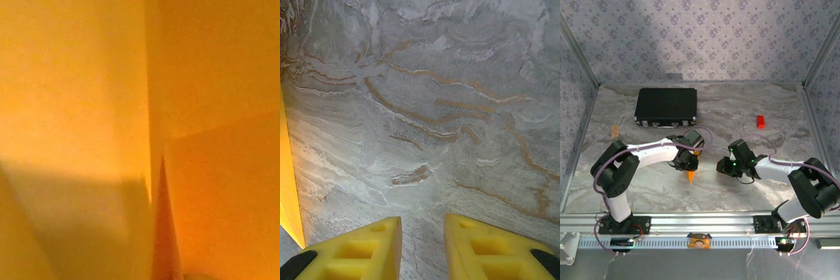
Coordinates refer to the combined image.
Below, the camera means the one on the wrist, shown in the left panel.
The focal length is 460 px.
Please tell me the depth of pixel (x=203, y=83) as seen from the camera. Measure in cm. Digits only. Answer: 6.9
Estimate the camera's range to pixel (x=256, y=35). Measure in cm. Digits only. Answer: 6.6
Guess how far pixel (x=200, y=52) is from the lens. Measure in cm. Digits only. Answer: 6.8
Kindly provide the distance between pixel (x=257, y=50) and pixel (x=256, y=35). Measure in cm. Digits only. Answer: 0.2
Determine whether pixel (x=257, y=50) is located at a distance greater than 3 cm from the camera. Yes or no? Answer: yes
Report the depth value at pixel (x=279, y=222). Measure in cm. Digits only. Answer: 7.9
